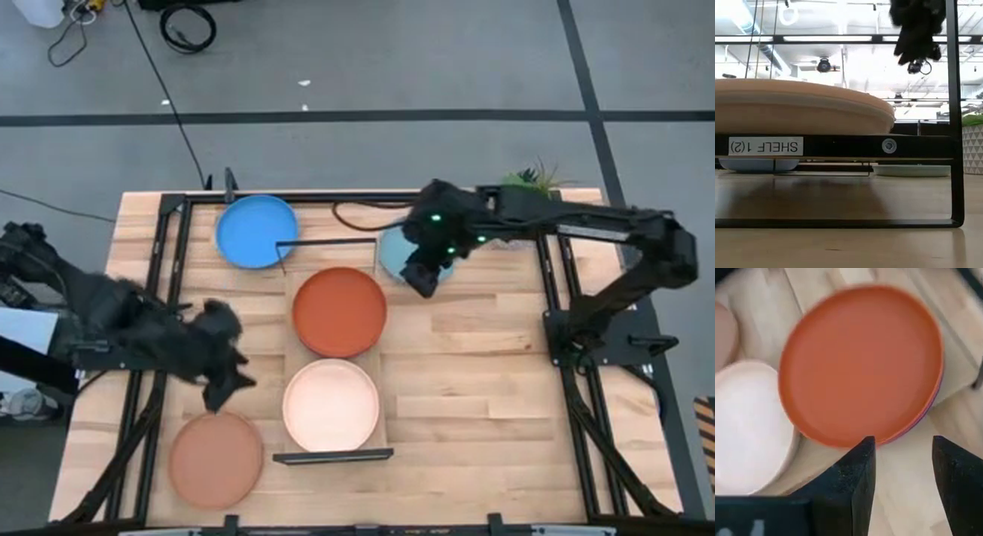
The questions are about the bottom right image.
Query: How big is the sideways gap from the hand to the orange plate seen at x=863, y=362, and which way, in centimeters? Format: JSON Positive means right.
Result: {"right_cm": -3.6}
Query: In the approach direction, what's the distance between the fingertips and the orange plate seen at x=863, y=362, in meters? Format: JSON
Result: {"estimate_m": 0.198}
